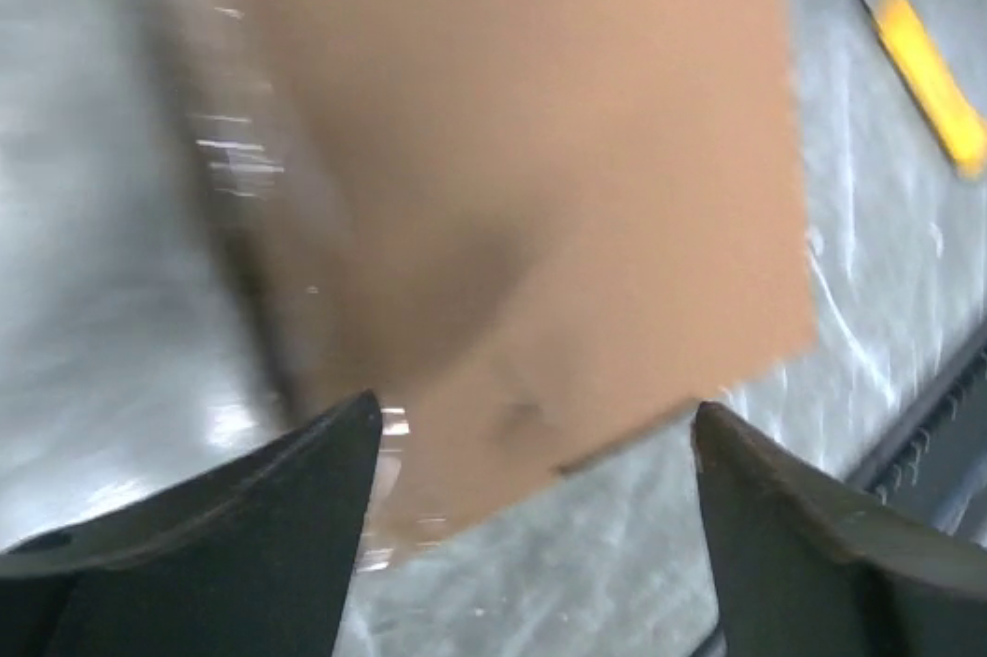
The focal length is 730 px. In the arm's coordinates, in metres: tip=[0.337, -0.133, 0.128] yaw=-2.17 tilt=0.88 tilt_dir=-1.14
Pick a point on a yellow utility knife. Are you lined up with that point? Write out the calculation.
Yellow utility knife: pixel (965, 135)
Spot straight below the gripper: (434, 366)
Error right in the picture ≈ 0.327 m
Error up in the picture ≈ 0.084 m
Picture right, in the arm's axes = (cos(yaw), sin(yaw)) = (cos(-2.17), sin(-2.17)) = (-0.564, -0.826)
Picture up, in the arm's axes = (-sin(yaw), cos(yaw)) = (0.826, -0.564)
Move = error right · picture right + error up · picture up = 0.327 · (-0.564, -0.826) + 0.084 · (0.826, -0.564) = (-0.115, -0.317) m
New position = tip + move = (0.337, -0.133) + (-0.115, -0.317) = (0.222, -0.450) m
Distance to move = √((-0.115)² + (-0.317)²) = 0.337 m
Lined up (within 0.02 m)? 0.337 ≥ 0.02, so no
